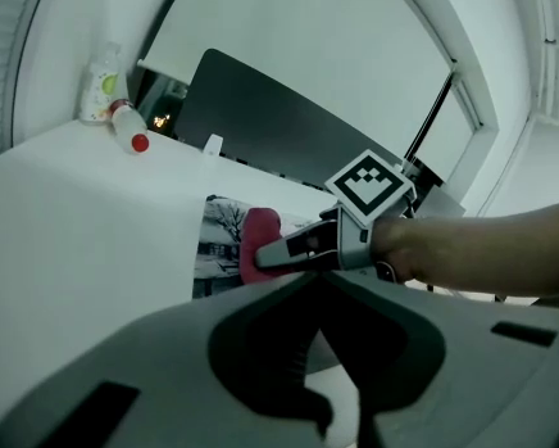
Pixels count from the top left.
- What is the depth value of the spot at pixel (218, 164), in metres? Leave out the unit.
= 0.480
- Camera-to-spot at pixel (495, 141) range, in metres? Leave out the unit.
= 0.909
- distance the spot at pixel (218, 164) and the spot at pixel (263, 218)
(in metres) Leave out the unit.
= 0.297
